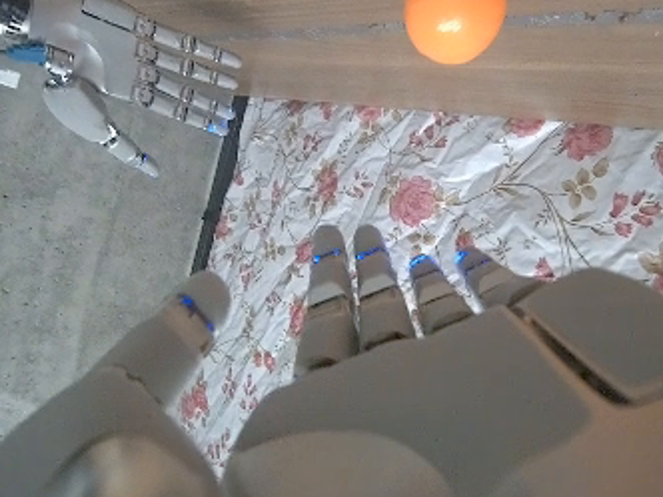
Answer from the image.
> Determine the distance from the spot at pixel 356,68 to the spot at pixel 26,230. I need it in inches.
Roughly 26.5 inches.
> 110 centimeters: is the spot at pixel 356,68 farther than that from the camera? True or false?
False.
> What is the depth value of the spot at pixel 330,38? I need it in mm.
Roughly 552 millimeters.
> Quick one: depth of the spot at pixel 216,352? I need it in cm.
Roughly 103.0 centimeters.
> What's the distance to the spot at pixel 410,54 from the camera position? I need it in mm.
Roughly 529 millimeters.
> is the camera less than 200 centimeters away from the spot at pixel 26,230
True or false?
True.
